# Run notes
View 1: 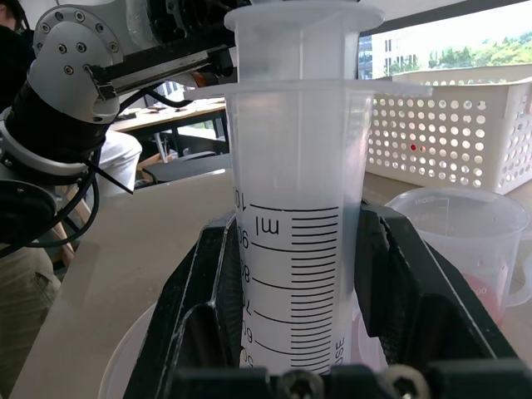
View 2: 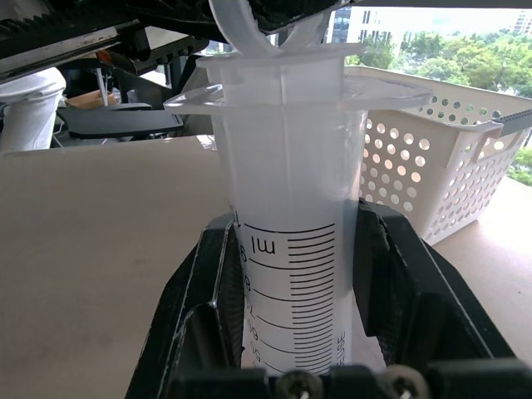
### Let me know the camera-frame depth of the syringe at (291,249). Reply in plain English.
The camera is 7.9 cm from the syringe at (291,249).

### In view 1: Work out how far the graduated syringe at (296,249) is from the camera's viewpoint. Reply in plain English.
I'd estimate 7.8 cm.

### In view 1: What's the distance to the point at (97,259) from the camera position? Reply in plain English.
Its depth is about 38.7 cm.

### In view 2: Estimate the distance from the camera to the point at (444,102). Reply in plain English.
Close to 38.6 cm.

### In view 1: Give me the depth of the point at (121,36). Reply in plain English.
Close to 18.4 cm.

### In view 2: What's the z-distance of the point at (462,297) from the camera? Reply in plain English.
Around 6.2 cm.

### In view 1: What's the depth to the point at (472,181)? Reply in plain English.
Roughly 36.1 cm.

